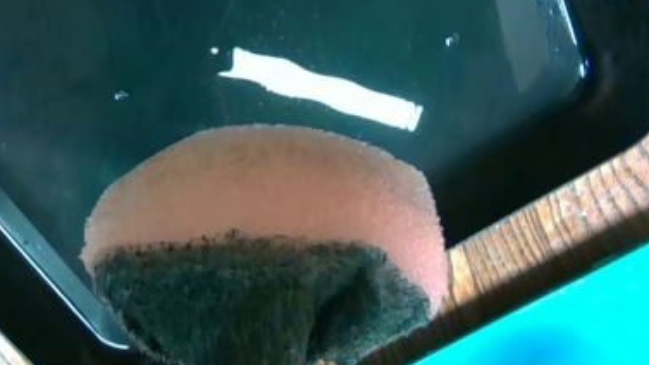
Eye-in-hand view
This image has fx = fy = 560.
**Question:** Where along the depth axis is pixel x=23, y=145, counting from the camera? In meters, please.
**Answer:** 0.211 meters

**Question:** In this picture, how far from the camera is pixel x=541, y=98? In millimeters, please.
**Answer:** 260 millimeters

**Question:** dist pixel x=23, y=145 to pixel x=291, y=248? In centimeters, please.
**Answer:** 18.2 centimeters

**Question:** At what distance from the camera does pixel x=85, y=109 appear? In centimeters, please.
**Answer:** 21.2 centimeters

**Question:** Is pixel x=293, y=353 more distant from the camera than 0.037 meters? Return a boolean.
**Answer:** true

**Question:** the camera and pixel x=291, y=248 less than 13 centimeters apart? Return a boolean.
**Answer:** true

